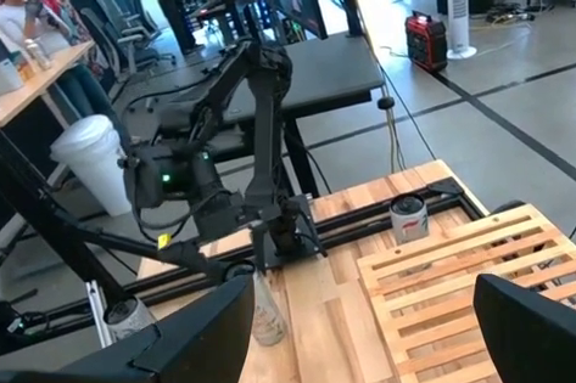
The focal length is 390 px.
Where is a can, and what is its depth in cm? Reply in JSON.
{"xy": [409, 217], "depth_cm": 60.4}
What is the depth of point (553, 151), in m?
2.261
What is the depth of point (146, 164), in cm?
47.7
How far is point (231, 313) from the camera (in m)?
0.087
